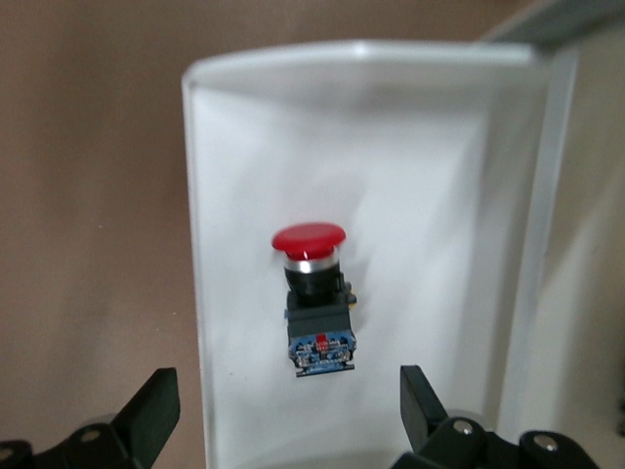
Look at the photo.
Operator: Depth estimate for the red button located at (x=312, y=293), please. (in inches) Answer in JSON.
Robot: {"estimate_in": 10.1}
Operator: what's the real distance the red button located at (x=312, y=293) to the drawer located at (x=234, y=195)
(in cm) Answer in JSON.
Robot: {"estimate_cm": 8.8}
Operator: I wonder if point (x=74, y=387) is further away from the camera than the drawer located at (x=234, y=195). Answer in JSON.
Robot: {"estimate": true}
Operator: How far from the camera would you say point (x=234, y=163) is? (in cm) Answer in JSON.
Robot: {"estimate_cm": 26.5}
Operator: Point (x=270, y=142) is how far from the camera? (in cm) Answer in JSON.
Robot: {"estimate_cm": 26.4}
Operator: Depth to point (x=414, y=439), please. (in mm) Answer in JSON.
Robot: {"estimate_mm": 128}
